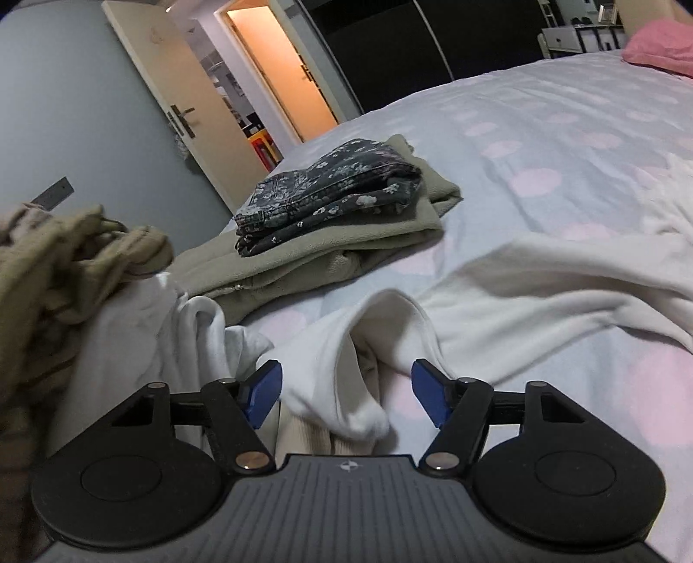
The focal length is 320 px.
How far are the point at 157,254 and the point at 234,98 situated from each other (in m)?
4.19

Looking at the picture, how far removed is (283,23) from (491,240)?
2404 millimetres

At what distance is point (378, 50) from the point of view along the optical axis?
5.949 ft

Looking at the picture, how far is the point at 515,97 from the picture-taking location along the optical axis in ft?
2.13

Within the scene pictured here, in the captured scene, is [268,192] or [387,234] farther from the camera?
[268,192]

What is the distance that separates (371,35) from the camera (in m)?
1.74

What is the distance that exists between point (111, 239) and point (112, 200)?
1.61 metres

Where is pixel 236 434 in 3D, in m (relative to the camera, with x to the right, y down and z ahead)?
(-0.027, 0.035, 0.069)

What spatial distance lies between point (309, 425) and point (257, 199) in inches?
13.92

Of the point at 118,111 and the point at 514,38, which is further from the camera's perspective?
the point at 514,38

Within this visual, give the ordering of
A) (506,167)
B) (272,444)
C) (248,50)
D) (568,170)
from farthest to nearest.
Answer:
(248,50), (506,167), (568,170), (272,444)

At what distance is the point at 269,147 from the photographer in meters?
3.54

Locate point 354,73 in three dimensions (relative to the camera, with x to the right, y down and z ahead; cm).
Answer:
(4.7, -154.6, 195.5)

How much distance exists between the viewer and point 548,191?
31.4cm

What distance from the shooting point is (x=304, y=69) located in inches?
112.16

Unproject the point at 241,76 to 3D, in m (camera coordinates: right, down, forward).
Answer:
(-1.193, -2.382, 2.904)

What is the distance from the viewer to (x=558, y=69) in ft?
2.49

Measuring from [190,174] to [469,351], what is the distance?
80.09 inches

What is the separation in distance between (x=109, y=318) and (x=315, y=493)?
0.405 ft

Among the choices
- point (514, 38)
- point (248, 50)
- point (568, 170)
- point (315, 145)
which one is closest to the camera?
point (568, 170)

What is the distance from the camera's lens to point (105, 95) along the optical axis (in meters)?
1.19

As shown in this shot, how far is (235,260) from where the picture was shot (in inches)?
15.02

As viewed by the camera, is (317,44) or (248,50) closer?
(317,44)
